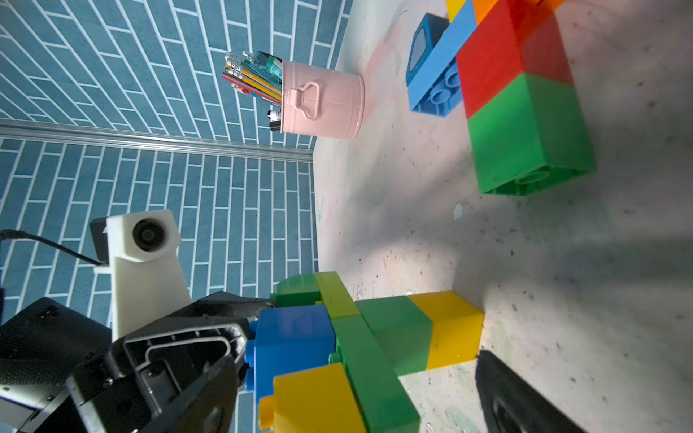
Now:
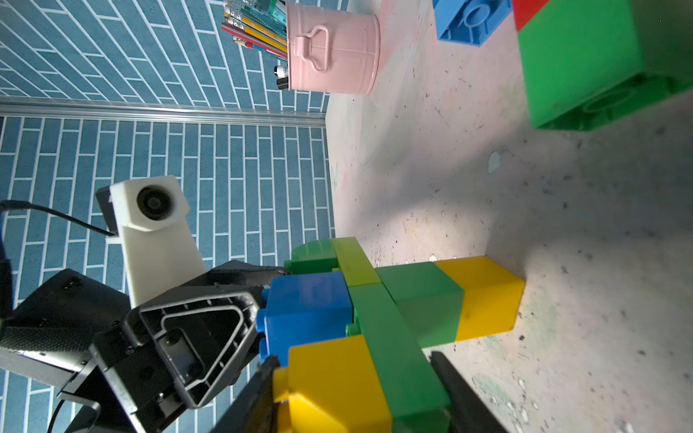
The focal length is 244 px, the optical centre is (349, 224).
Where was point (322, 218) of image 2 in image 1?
[306, 249]
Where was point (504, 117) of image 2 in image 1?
[465, 176]
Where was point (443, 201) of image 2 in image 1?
[417, 241]
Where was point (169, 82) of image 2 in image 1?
[162, 114]
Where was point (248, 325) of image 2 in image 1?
[234, 356]
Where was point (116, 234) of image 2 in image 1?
[105, 264]
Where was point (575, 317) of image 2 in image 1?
[525, 349]
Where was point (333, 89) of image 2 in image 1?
[321, 134]
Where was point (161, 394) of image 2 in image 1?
[136, 429]
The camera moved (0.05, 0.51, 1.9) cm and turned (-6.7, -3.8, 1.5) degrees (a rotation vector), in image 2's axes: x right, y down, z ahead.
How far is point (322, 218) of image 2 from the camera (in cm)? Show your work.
Match in image 1: (306, 249)
Lens distortion: small
Without the rotation = (306, 249) rotated by (6.7, 3.8, -1.5) degrees = (323, 221)
Shift in y = 221 - 218 = 3 px, too small to triangulate
Depth: about 79.7 cm
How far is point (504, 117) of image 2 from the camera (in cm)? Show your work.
Match in image 1: (465, 176)
Lens distortion: small, but non-square pixels can throw off triangulation
Depth: about 14.6 cm
